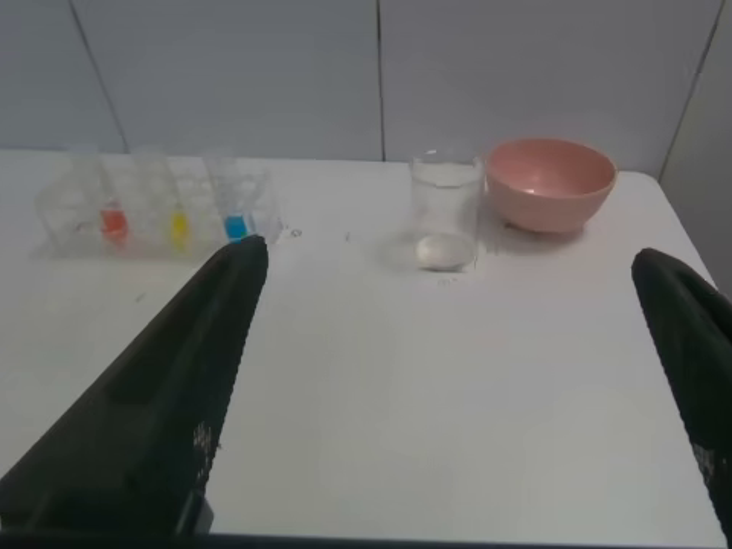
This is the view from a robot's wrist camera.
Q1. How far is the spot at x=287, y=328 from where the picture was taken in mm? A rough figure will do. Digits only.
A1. 484

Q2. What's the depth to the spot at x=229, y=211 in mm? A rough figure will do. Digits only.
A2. 537

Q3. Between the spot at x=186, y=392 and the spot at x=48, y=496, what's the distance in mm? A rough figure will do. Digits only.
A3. 23

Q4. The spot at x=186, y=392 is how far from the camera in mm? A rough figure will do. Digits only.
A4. 83

